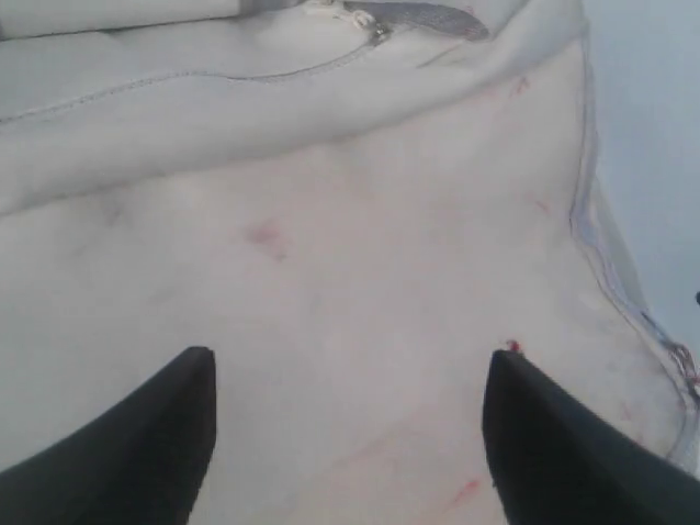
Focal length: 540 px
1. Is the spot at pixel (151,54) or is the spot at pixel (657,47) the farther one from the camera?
The spot at pixel (657,47)
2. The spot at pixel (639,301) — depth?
37.2 cm
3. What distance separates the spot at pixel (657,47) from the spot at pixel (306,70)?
29.1 cm
